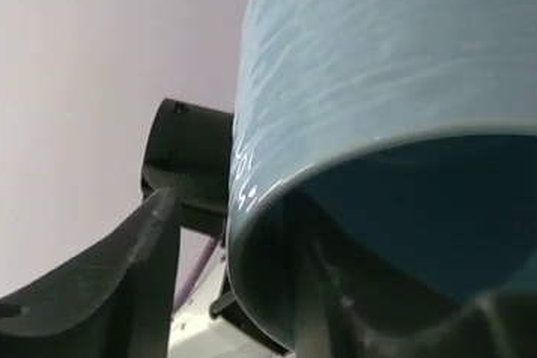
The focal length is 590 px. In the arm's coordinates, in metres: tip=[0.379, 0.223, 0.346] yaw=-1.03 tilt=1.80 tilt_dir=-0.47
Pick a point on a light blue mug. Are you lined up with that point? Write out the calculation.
Light blue mug: at (459, 78)
Spot straight below the gripper: (474, 268)
Gap right in the picture ~ 0.027 m (measured parallel to the ground, though from here the point appears left of the landing spot)
Gap up in the picture ~ -0.057 m (measured parallel to the ground, though from here the point appears above the landing spot)
Picture right, in the arm's axes = (cos(yaw), sin(yaw)) = (cos(-1.03), sin(-1.03)) = (0.515, -0.857)
Picture up, in the arm's axes = (-sin(yaw), cos(yaw)) = (0.857, 0.515)
Move = gap right * picture right + gap up * picture up = 0.027 * (0.515, -0.857) + (-0.057) * (0.857, 0.515) = (-0.035, -0.052) m
New position = tip + move = (0.379, 0.223) + (-0.035, -0.052) = (0.344, 0.171) m
Distance to move = sqrt((-0.035)**2 + (-0.052)**2) = 0.063 m
Lined up (within 0.02 m)? 0.063 >= 0.02, so no
